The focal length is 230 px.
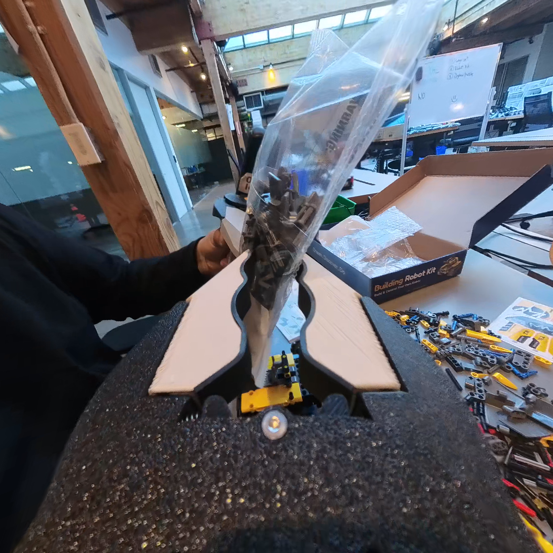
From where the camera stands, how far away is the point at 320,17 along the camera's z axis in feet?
13.601

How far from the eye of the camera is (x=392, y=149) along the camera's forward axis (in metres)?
3.437

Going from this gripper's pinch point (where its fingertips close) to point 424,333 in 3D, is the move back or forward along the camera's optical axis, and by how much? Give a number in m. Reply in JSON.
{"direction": "forward", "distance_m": 0.217}

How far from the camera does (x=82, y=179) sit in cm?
293.7

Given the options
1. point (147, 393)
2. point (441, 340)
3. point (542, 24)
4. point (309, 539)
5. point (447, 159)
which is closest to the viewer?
point (309, 539)

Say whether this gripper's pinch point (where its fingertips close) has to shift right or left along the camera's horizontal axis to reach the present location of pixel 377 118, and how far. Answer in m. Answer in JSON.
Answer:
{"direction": "right", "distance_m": 0.038}

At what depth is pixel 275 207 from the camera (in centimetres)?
12.6

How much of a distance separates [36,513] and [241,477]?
318 mm

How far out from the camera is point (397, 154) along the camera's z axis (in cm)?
340.8

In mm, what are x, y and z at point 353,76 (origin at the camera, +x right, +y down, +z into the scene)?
(30, -77, 90)

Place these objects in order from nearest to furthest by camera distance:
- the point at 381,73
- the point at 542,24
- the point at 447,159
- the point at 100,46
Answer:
the point at 381,73 < the point at 447,159 < the point at 100,46 < the point at 542,24

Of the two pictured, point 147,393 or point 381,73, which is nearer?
point 147,393

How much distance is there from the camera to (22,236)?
0.305 m

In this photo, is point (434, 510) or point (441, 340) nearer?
point (434, 510)

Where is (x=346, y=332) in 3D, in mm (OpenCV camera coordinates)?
(24, 19, 80)

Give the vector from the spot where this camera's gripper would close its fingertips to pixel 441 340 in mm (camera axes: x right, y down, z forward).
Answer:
(246, 110, 192)

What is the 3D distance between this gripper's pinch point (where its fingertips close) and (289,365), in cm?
20.6

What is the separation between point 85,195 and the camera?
3.147 metres

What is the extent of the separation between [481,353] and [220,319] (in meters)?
0.388

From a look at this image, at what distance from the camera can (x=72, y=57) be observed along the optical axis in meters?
0.697

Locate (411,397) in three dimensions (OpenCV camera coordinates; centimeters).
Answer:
(3.6, 3.2, 6.1)

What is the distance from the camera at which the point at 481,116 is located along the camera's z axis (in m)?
2.601

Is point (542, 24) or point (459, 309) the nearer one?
point (459, 309)

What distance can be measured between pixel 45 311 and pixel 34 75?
2.949ft

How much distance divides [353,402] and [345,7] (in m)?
6.231

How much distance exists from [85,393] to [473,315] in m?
0.573

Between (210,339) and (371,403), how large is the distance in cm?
5.1
